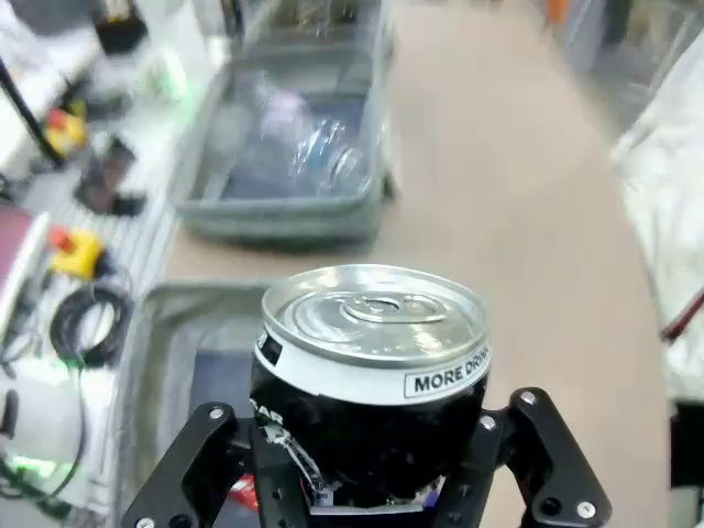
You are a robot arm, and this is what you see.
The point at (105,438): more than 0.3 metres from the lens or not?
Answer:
Yes
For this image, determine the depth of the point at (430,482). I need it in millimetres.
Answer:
89
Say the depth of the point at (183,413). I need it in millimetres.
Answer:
342
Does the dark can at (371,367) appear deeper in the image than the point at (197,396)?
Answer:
No
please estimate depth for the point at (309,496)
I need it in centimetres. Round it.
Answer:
9
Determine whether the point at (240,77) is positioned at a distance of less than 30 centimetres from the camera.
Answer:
No
